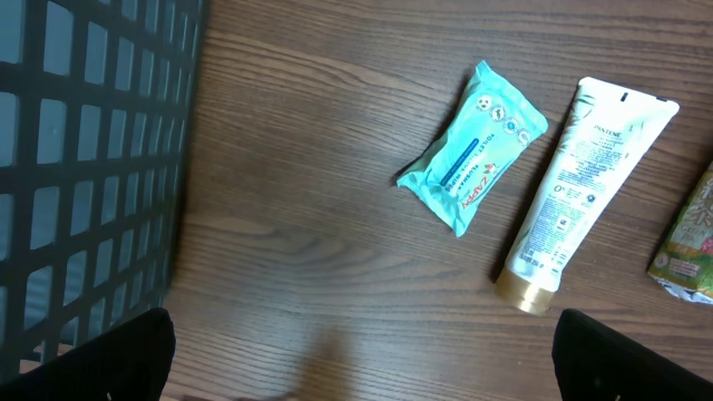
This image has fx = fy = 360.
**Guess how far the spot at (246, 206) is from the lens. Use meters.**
0.346 meters.

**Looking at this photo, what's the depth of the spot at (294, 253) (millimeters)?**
353 millimeters.

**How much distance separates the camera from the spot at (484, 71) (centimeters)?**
30.5 centimeters.

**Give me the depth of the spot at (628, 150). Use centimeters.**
30.0 centimeters.

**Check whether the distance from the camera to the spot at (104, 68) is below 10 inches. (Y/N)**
Y.

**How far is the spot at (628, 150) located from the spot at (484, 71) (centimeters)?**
13.8 centimeters.

